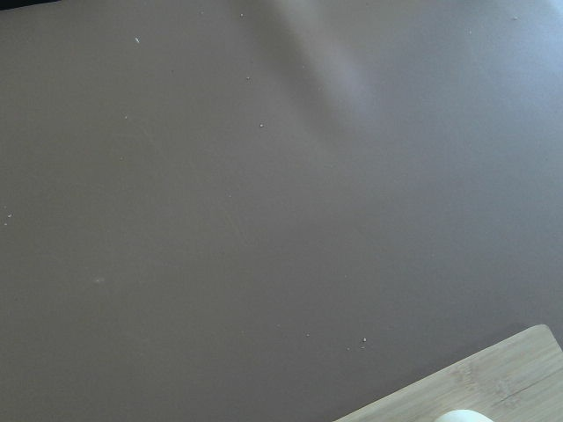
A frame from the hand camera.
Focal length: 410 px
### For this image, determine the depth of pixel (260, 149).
It's roughly 37.9 centimeters from the lens.

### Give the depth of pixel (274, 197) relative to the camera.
Estimated at 36.1 centimeters.

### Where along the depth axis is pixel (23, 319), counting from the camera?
About 29.8 centimeters from the camera.

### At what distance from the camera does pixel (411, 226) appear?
I'd say 36.5 centimeters.

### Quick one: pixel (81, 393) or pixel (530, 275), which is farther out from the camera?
pixel (530, 275)

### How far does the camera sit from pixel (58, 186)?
Close to 34.2 centimeters.

